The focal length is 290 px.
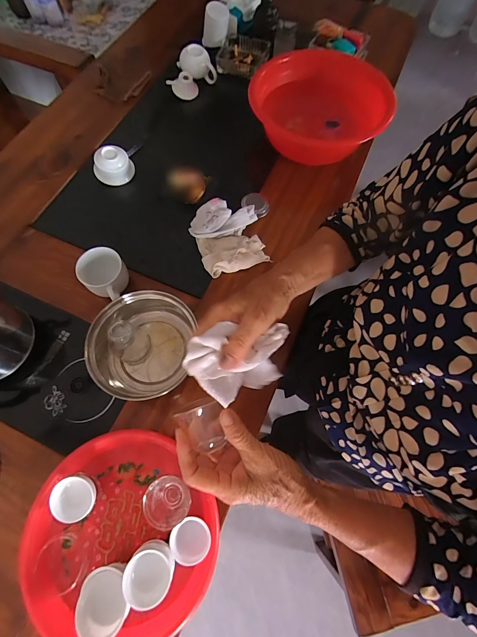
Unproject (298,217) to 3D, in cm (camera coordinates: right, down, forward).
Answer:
(12.9, -21.6, 63.0)

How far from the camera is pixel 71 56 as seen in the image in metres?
0.85

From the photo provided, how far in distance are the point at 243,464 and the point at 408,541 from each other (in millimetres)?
161

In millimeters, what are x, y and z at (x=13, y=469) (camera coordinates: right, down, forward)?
(-342, 229, 446)

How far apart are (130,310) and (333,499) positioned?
0.39 meters

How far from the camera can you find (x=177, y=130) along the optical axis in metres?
0.75

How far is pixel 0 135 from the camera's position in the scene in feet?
3.73

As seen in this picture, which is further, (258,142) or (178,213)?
(258,142)

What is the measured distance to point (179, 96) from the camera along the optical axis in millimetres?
750

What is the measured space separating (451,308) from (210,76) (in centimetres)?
86.4

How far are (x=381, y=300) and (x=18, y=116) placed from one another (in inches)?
58.18

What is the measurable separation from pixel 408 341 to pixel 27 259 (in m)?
0.65

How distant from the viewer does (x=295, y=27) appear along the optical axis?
2.432ft

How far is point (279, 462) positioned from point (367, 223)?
11.02 inches

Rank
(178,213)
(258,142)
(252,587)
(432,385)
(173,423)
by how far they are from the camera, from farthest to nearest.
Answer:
1. (252,587)
2. (258,142)
3. (178,213)
4. (173,423)
5. (432,385)

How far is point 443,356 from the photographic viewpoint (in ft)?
0.74

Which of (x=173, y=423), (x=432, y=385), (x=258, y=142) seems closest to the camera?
(x=432, y=385)

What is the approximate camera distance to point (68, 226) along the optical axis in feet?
1.93

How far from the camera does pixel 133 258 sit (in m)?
0.57

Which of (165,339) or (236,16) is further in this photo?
(236,16)

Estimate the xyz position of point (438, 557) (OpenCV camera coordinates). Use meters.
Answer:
(0.172, 0.205, 0.252)

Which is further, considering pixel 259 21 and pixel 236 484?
pixel 259 21

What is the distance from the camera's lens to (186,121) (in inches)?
30.18
